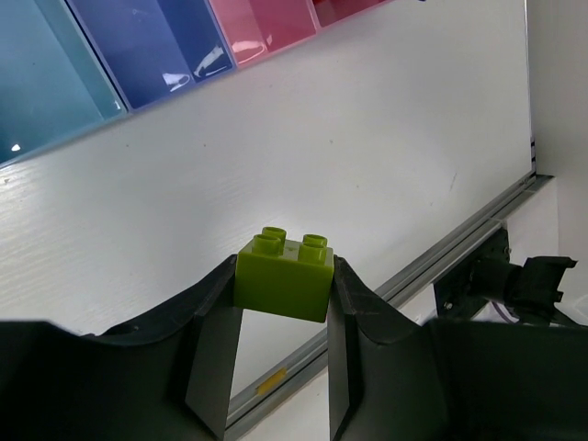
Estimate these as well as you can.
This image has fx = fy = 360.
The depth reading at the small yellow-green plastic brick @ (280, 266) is 122 millimetres.
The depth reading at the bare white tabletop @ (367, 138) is 404 millimetres.
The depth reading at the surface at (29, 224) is 243 millimetres.
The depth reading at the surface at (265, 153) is 336 millimetres.
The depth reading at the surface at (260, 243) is 127 millimetres.
